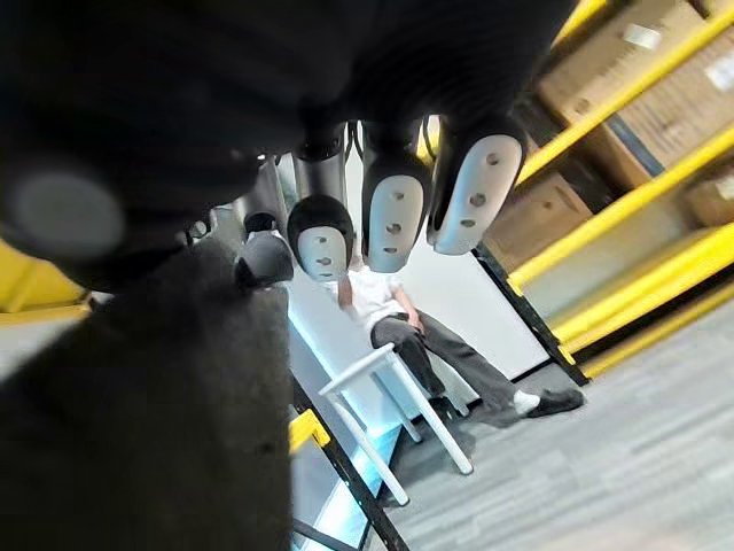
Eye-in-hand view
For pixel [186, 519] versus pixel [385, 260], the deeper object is pixel [385, 260].
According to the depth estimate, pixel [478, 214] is 9.0 centimeters from the camera.
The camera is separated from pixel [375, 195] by 8.6 centimeters.
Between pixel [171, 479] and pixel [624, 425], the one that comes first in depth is pixel [171, 479].
